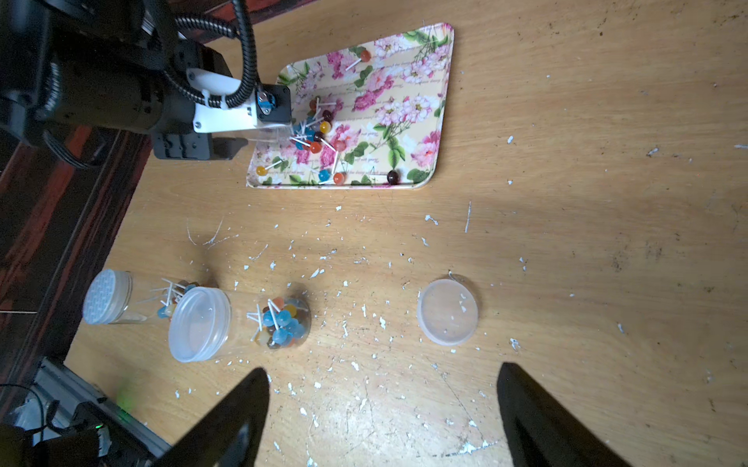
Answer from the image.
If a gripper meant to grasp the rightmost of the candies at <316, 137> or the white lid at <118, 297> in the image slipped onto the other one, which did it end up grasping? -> the white lid
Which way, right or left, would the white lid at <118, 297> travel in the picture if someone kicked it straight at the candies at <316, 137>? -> right
